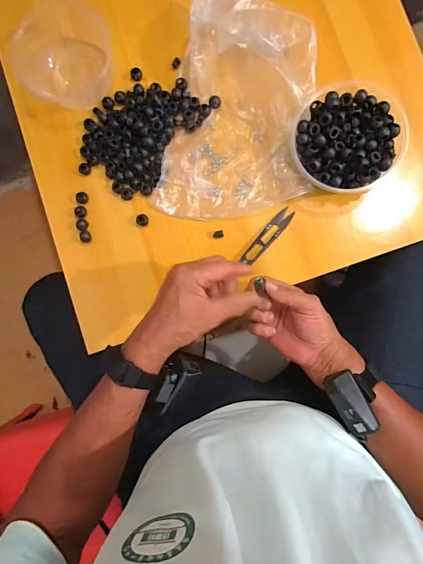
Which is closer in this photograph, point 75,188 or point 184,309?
point 184,309

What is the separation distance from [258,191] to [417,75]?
0.883 ft

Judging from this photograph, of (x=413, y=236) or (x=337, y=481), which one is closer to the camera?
(x=337, y=481)

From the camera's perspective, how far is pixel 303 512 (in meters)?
0.241

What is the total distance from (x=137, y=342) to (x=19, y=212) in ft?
3.334

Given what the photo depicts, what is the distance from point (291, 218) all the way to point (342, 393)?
24.9 cm

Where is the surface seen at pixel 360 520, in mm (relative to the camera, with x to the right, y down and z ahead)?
(108, 171, 237)

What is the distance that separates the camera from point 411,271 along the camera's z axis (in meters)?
0.464

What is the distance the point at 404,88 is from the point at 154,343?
1.571 feet

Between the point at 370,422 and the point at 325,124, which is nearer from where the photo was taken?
the point at 370,422

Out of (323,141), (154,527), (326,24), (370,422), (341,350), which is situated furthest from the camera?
(326,24)

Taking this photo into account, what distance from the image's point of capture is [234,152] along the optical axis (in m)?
0.507

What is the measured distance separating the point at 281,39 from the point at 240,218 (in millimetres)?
252

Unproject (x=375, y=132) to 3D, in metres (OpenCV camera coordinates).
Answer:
(0.210, -0.190, 0.427)

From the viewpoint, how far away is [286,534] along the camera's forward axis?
224mm

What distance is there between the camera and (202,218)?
508 millimetres

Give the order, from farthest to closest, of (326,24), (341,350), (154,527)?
(326,24), (341,350), (154,527)

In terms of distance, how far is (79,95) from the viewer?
551 millimetres

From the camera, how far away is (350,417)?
355mm

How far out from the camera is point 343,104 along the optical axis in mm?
437

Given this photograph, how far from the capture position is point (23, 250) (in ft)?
4.096

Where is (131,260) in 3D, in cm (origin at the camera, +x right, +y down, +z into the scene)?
(-11.7, -3.1, 52.5)

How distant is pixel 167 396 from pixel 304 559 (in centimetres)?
22.0
